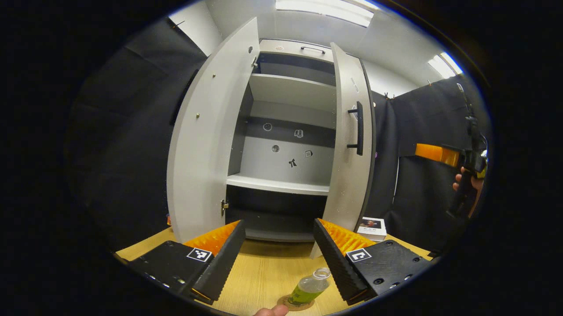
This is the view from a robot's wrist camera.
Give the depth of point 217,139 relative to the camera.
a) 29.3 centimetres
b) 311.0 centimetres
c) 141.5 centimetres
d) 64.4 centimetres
a) 29.3 centimetres
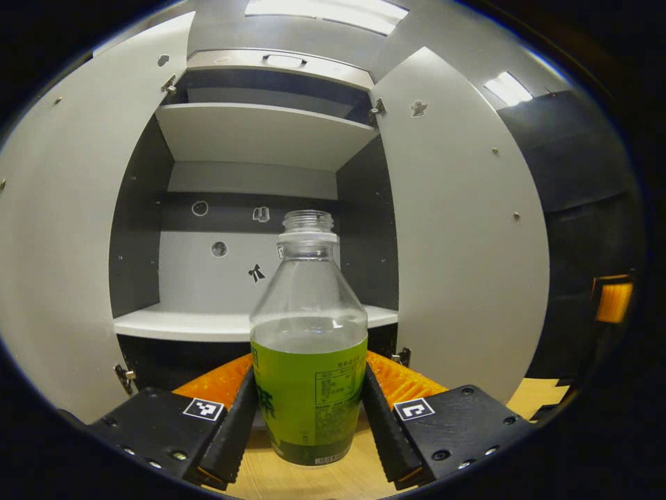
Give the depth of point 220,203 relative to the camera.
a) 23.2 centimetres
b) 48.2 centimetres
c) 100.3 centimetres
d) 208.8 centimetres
b) 48.2 centimetres
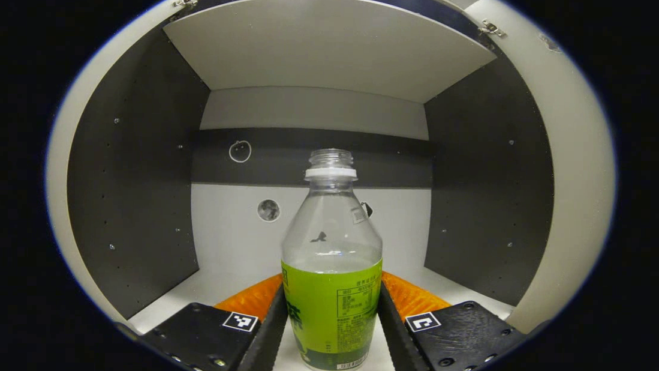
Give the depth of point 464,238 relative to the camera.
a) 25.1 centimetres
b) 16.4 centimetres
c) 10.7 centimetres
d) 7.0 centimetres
a) 25.1 centimetres
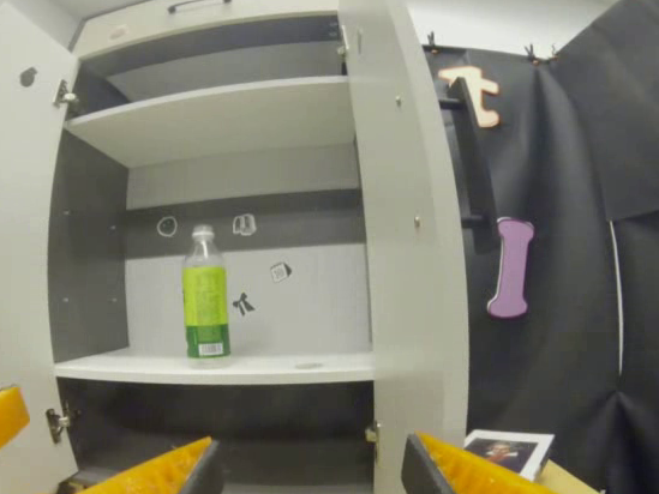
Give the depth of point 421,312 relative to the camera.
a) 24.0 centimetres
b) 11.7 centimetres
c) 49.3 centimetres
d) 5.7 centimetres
a) 24.0 centimetres
